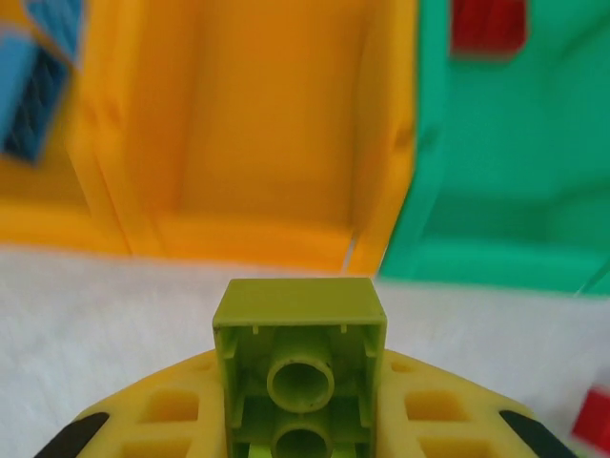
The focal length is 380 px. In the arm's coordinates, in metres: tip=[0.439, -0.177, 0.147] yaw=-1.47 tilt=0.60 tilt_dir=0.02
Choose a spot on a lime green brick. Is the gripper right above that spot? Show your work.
Lime green brick: pixel (300, 372)
Where the gripper would land: (302, 372)
Error right in the image ~ -0.002 m
Error up in the image ~ 0.004 m
Image right, in the arm's axes = (cos(yaw), sin(yaw)) = (cos(-1.47), sin(-1.47)) = (0.101, -0.995)
Image up, in the arm's axes = (-sin(yaw), cos(yaw)) = (0.995, 0.101)
Move = error right * image right + error up * image up = -0.002 * (0.101, -0.995) + 0.004 * (0.995, 0.101) = (0.004, 0.002) m
New position = tip + move = (0.439, -0.177) + (0.004, 0.002) = (0.443, -0.175) m
Length of the move = sqrt(0.004**2 + 0.002**2) = 0.004 m
Lined up (within 0.02 m)? 0.004 < 0.02, so yes
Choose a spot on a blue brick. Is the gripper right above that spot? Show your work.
Blue brick: pixel (33, 105)
Where the gripper would land: (302, 372)
Error right in the image ~ -0.140 m
Error up in the image ~ 0.120 m
Image right, in the arm's axes = (cos(yaw), sin(yaw)) = (cos(-1.47), sin(-1.47)) = (0.101, -0.995)
Image up, in the arm's axes = (-sin(yaw), cos(yaw)) = (0.995, 0.101)
Move = error right * image right + error up * image up = -0.140 * (0.101, -0.995) + 0.120 * (0.995, 0.101) = (0.105, 0.151) m
New position = tip + move = (0.439, -0.177) + (0.105, 0.151) = (0.544, -0.026) m
Length of the move = sqrt(0.105**2 + 0.151**2) = 0.184 m
Lined up (within 0.02 m)? 0.184 >= 0.02, so no
